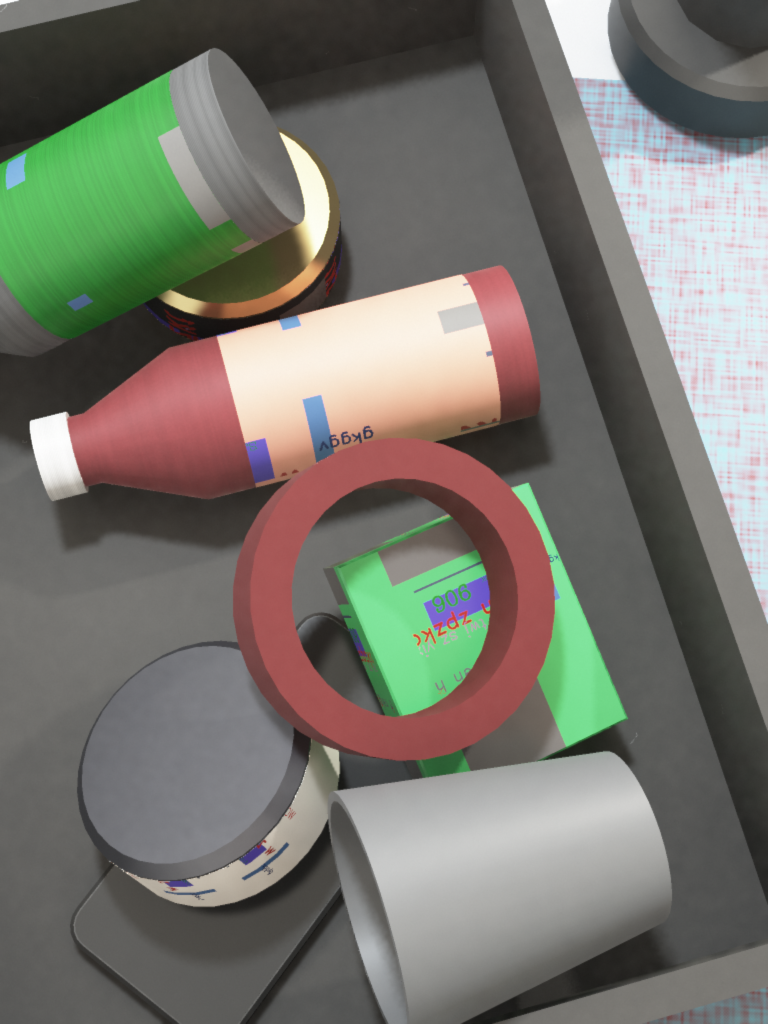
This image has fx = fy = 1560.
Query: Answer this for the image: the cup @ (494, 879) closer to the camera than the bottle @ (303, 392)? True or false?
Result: true
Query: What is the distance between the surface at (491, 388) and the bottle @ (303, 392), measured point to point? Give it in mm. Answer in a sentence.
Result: I'd say 67 millimetres.
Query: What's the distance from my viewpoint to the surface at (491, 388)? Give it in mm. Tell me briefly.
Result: Roughly 555 millimetres.
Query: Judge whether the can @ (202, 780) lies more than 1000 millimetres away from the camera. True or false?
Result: false
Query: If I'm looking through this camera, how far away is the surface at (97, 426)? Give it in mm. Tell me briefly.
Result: Maybe 553 millimetres.
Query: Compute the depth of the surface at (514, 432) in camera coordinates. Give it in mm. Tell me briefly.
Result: 599 millimetres, roughly.
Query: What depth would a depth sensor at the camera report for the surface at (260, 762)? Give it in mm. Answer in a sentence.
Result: I'd estimate 502 millimetres.
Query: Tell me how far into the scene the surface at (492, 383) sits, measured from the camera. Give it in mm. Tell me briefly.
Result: Somewhere near 554 millimetres.
